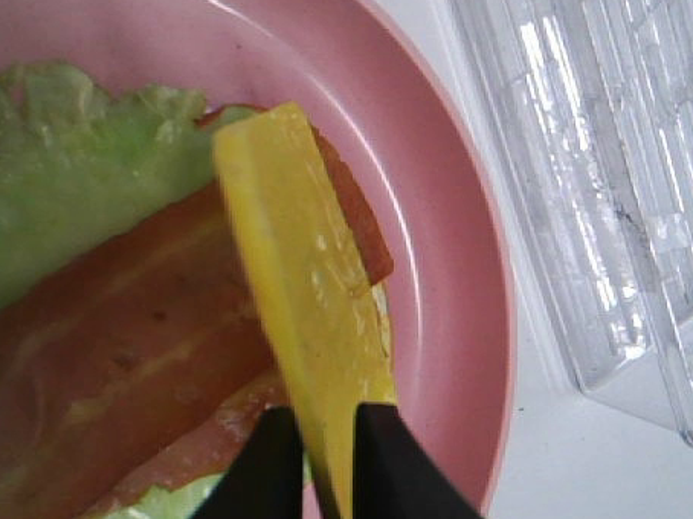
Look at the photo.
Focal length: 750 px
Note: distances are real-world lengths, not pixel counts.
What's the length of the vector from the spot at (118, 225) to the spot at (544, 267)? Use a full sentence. The actual distance between the spot at (118, 225) and the spot at (544, 267) is close to 15.7 cm.
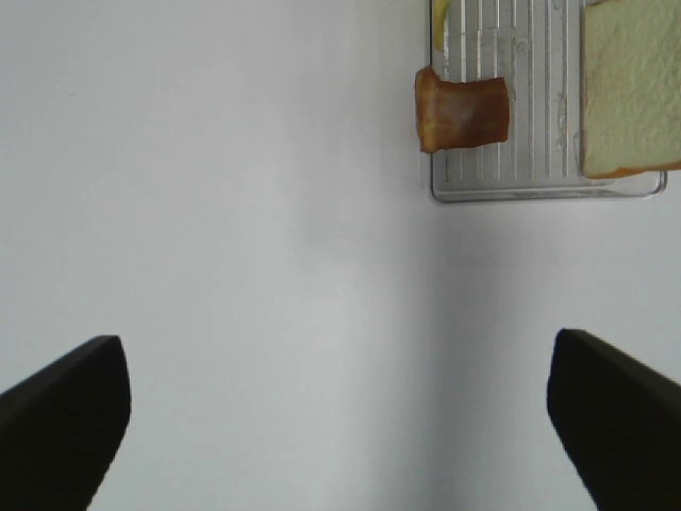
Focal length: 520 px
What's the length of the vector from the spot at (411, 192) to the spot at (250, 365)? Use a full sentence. The actual distance between the spot at (411, 192) and the spot at (250, 365) is close to 16.5 cm.
